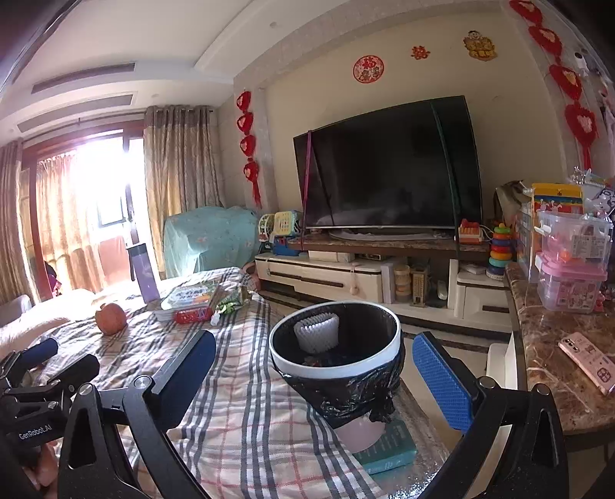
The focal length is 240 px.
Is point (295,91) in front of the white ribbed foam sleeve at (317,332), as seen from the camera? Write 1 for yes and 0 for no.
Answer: 0
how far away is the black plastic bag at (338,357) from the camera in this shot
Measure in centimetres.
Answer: About 39.8 centimetres.
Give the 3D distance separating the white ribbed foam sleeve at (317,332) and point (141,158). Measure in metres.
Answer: About 2.898 metres.
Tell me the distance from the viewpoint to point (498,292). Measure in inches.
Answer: About 31.1 inches.
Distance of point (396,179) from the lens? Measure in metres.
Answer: About 1.187 metres.
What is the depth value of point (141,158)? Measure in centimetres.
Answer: About 201.4 centimetres.
